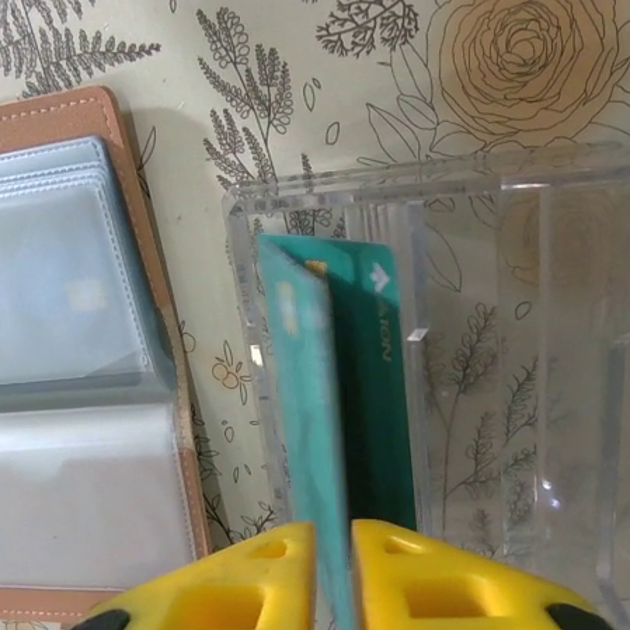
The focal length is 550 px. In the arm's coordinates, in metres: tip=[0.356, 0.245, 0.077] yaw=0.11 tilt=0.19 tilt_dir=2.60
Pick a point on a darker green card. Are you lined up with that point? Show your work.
Darker green card: at (380, 393)
Where the gripper would land: (366, 391)
Gap right in the picture ≈ 0.006 m
Gap up in the picture ≈ 0.020 m
Picture right, in the arm's axes = (cos(yaw), sin(yaw)) = (cos(0.11), sin(0.11)) = (0.994, 0.110)
Picture up, in the arm's axes = (-sin(yaw), cos(yaw)) = (-0.110, 0.994)
Move = gap right · picture right + gap up · picture up = 0.006 · (0.994, 0.110) + 0.020 · (-0.110, 0.994) = (0.004, 0.021) m
Target = tip + move = (0.356, 0.245) + (0.004, 0.021) = (0.360, 0.266) m
Distance to move = √(0.004² + 0.021²) = 0.021 m
Lined up (within 0.02 m)? 0.021 ≥ 0.02, so no
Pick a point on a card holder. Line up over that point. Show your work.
Card holder: at (16, 364)
Where the gripper would land: (366, 391)
Gap right in the picture ≈ -0.100 m
Gap up in the picture ≈ 0.008 m
Picture right, in the arm's axes = (cos(yaw), sin(yaw)) = (cos(0.11), sin(0.11)) = (0.994, 0.110)
Picture up, in the arm's axes = (-sin(yaw), cos(yaw)) = (-0.110, 0.994)
Move = gap right · picture right + gap up · picture up = -0.100 · (0.994, 0.110) + 0.008 · (-0.110, 0.994) = (-0.100, -0.003) m
Target = tip + move = (0.356, 0.245) + (-0.100, -0.003) = (0.256, 0.242) m
Distance to move = √((-0.100)² + (-0.003)²) = 0.100 m
Lined up before moving (within 0.02 m)? 0.100 ≥ 0.02, so no
